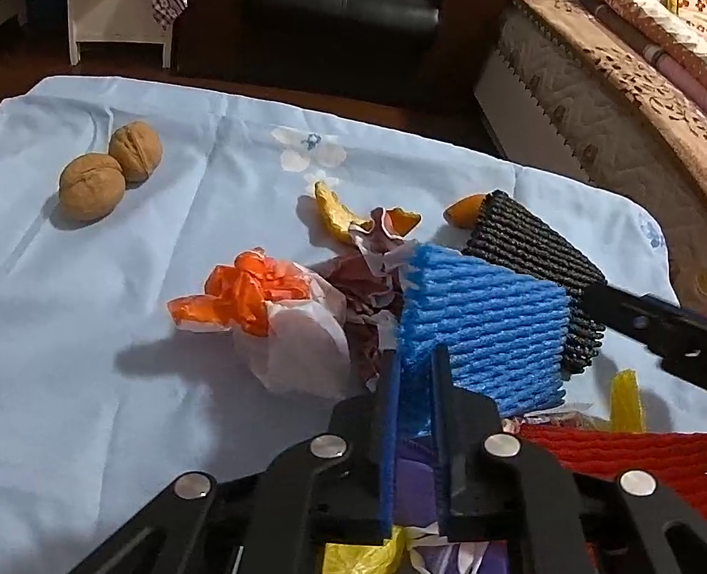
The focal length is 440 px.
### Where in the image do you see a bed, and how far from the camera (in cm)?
(662, 119), 56.9 centimeters

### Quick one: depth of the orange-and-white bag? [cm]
roughly 15.4 centimeters

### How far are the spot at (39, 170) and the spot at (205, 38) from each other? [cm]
roughly 107.3 centimeters

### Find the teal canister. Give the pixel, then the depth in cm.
no teal canister in view

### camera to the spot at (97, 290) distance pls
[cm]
roughly 18.8 centimeters

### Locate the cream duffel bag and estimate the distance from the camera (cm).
no cream duffel bag in this image

